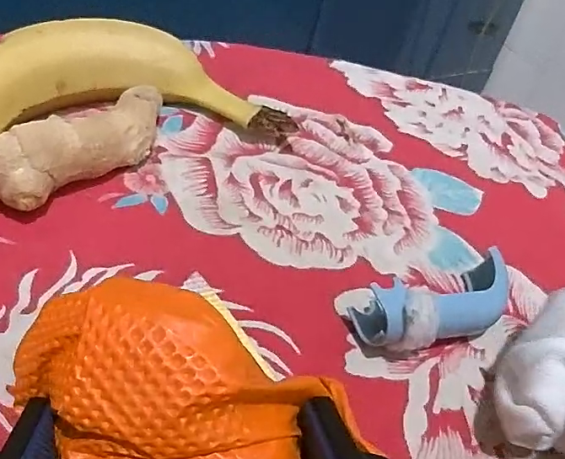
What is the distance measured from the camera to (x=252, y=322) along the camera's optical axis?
6.20 inches

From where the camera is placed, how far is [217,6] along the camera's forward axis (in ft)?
1.780

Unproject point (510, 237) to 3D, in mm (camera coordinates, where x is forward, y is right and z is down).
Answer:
(233, 110, 2)

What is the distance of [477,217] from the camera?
235 mm

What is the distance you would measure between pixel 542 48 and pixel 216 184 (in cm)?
126.4

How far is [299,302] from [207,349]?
0.074m

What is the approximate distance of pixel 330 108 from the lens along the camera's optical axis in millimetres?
265

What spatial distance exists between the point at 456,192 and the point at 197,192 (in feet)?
0.418

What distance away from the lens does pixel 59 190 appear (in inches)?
6.85

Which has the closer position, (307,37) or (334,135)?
(334,135)

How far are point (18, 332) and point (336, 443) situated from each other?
0.311ft

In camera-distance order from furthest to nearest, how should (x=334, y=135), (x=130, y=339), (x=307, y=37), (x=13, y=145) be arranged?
(x=307, y=37)
(x=334, y=135)
(x=13, y=145)
(x=130, y=339)

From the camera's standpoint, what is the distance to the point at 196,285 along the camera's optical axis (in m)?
0.162

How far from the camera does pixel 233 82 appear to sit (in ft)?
0.846

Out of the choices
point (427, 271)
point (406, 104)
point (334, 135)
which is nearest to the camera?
point (427, 271)

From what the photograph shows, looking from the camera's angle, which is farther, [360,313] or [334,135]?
[334,135]

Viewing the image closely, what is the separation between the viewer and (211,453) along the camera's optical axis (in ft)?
0.295

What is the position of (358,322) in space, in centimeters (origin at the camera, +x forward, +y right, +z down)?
(16.5, 2.5, 2.9)

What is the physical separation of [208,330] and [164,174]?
107 millimetres

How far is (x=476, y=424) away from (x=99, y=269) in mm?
132

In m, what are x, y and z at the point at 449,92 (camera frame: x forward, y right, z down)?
(0.331, 0.115, -0.093)

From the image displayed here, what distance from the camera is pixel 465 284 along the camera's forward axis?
0.199 meters

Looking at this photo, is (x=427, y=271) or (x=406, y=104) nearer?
(x=427, y=271)
